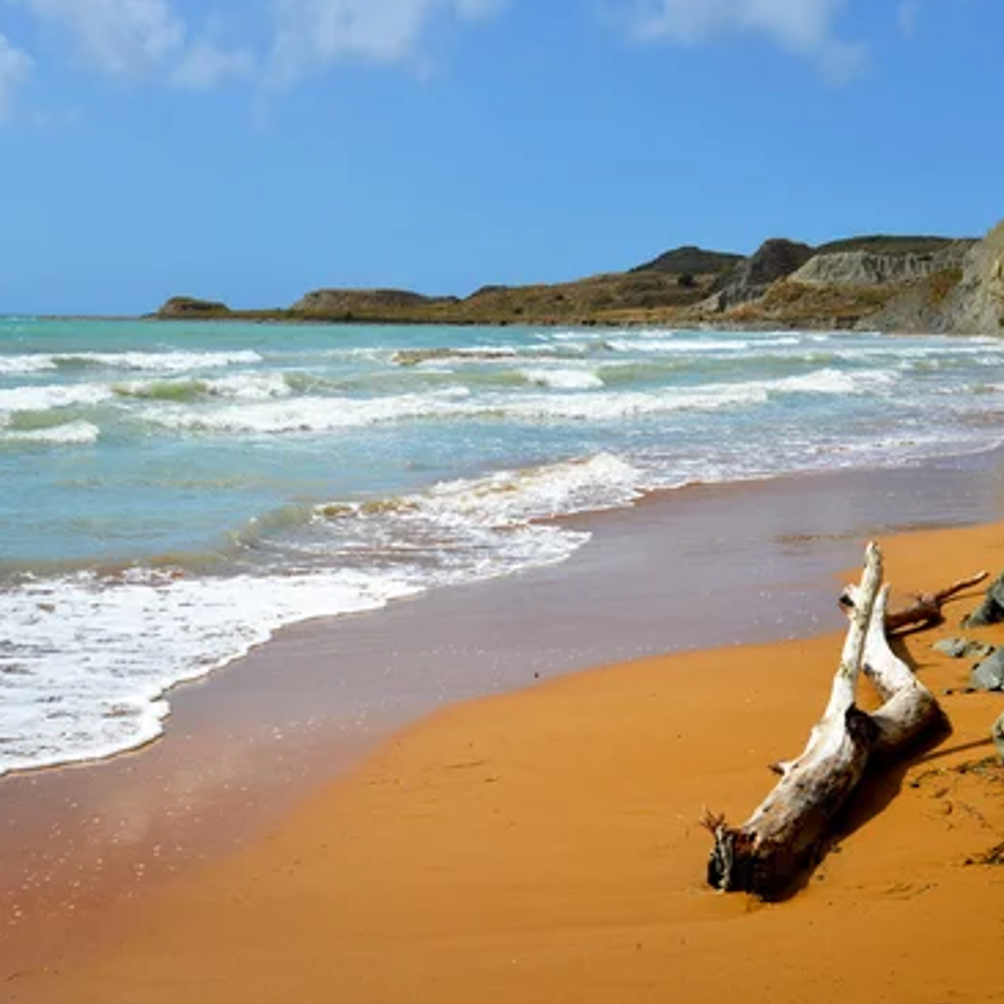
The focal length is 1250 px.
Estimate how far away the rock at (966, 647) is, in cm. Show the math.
Edge pixels: (931, 647), (993, 647)
Physical span ≈ 32.6 cm
Apparent span = 993 - 931 = 62 px
Depth = focal length × physical span / apparent span = 1250 × 32.6 / 62 = 657.3 cm
